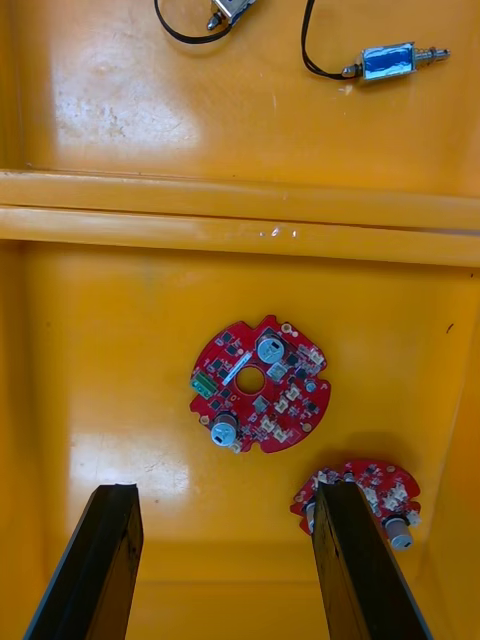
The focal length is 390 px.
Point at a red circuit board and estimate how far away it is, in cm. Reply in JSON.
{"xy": [284, 410], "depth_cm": 26.2}
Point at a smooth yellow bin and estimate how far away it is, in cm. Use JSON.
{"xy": [134, 198], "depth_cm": 17.8}
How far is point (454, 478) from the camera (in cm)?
28.5
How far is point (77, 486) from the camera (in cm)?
28.8
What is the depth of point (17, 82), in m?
0.220
